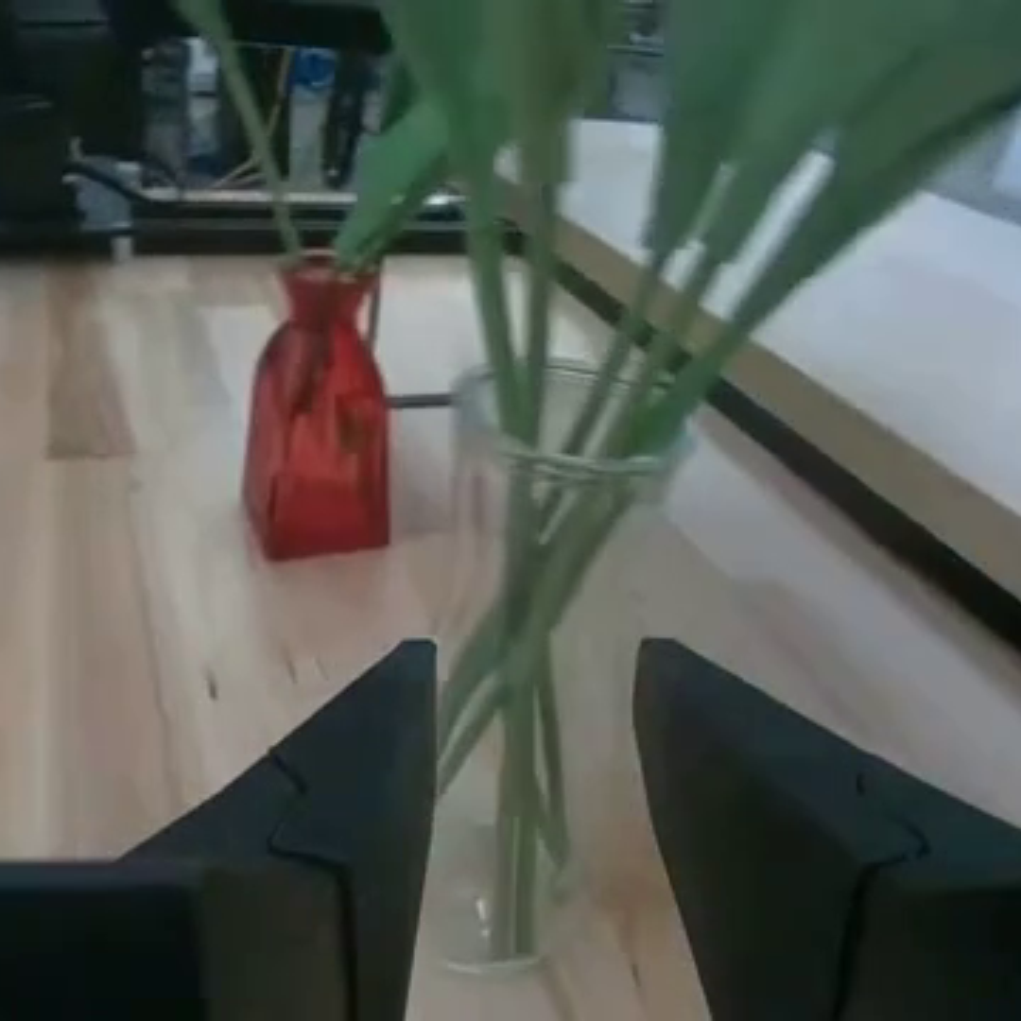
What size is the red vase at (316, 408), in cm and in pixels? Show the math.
True span: about 11.4 cm
Edge pixels: (316, 256), (316, 554)
Apparent span = 554 - 256 = 298 px
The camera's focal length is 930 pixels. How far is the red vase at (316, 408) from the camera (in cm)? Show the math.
Depth = focal length * true span / apparent span = 930 * 11.4 / 298 = 35.6 cm
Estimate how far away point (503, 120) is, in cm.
13.9
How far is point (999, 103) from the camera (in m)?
0.128
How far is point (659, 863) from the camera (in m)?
0.262
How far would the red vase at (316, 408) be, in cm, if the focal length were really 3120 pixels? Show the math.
Depth = focal length * true span / apparent span = 3120 * 11.4 / 298 = 119.4 cm
